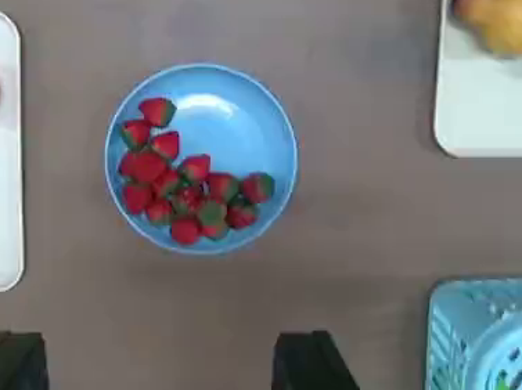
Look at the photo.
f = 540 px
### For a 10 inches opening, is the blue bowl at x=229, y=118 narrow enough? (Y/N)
Y

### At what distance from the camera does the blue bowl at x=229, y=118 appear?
Its depth is about 22.2 inches.

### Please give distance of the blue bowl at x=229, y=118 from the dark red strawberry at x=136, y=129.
I get 3.9 inches.

